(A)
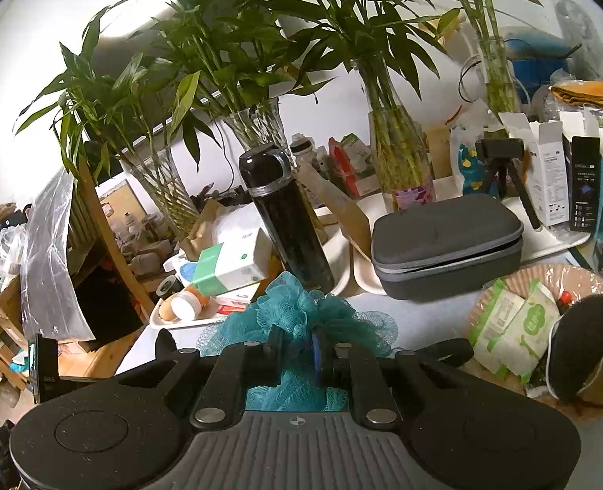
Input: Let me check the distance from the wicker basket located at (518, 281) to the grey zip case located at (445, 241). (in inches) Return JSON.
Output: {"result_in": 4.4}
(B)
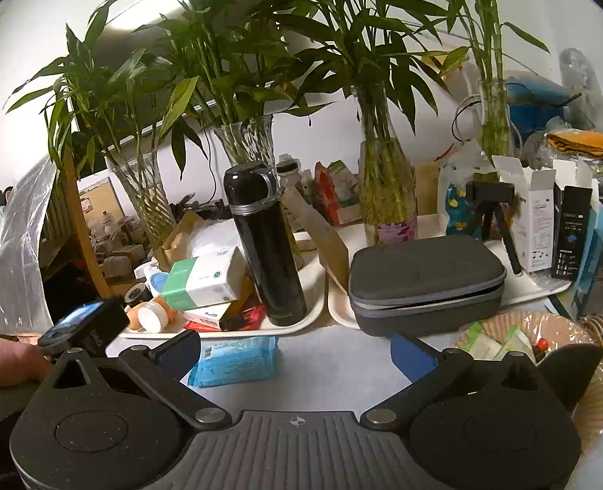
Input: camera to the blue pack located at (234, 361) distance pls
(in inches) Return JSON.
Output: {"result_in": 14.6}
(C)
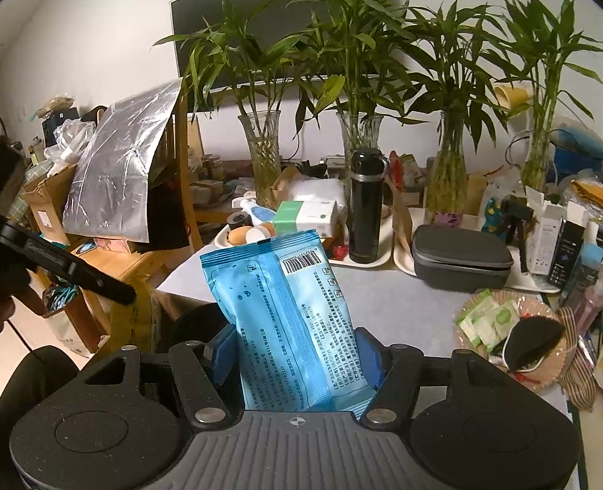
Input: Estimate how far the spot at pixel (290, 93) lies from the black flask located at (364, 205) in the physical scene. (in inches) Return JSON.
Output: {"result_in": 33.2}
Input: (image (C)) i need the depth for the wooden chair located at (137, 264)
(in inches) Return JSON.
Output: {"result_in": 28.7}
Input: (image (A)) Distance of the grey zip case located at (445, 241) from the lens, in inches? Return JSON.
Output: {"result_in": 12.8}
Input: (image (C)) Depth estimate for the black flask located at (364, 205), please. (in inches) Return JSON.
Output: {"result_in": 21.6}
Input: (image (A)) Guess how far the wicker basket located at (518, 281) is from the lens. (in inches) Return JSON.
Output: {"result_in": 11.2}
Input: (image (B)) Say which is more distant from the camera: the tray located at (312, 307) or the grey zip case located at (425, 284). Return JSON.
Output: {"result": "tray"}
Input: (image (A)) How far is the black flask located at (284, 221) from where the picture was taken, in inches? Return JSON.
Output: {"result_in": 15.2}
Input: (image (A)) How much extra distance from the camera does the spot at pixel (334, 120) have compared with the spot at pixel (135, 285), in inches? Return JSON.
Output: {"result_in": 5.6}
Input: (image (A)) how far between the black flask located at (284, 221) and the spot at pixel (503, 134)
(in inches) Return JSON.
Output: {"result_in": 15.3}
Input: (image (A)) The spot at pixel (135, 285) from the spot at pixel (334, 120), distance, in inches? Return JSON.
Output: {"result_in": 33.2}
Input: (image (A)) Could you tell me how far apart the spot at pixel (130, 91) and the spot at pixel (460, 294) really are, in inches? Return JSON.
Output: {"result_in": 23.5}
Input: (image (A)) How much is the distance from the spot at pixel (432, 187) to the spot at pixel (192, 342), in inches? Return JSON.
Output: {"result_in": 20.0}
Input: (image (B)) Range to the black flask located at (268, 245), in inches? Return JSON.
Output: {"result_in": 14.6}
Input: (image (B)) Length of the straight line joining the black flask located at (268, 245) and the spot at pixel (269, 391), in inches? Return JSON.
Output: {"result_in": 7.3}
